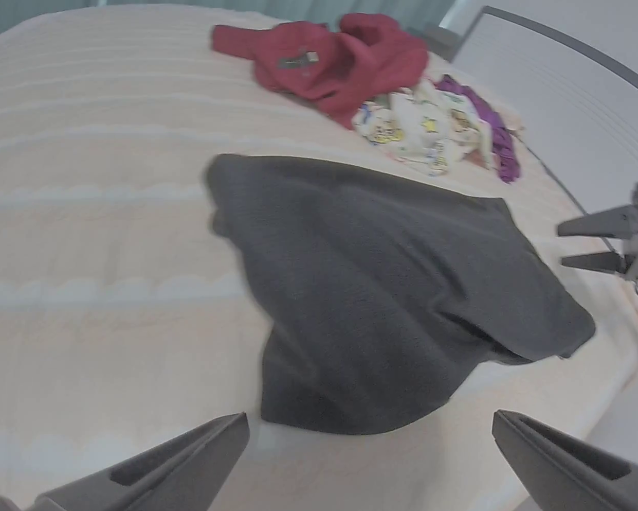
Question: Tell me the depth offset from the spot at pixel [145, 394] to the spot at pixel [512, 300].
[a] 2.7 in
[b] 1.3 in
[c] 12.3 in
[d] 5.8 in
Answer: a

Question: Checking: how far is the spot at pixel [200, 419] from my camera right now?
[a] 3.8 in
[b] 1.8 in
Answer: a

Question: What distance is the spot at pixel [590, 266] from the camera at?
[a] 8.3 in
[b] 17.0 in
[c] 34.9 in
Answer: a

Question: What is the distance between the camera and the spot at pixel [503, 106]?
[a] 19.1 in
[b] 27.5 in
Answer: b

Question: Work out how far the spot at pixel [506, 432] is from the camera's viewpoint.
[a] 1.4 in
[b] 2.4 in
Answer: b

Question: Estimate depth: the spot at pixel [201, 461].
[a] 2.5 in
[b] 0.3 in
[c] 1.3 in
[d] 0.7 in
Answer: a

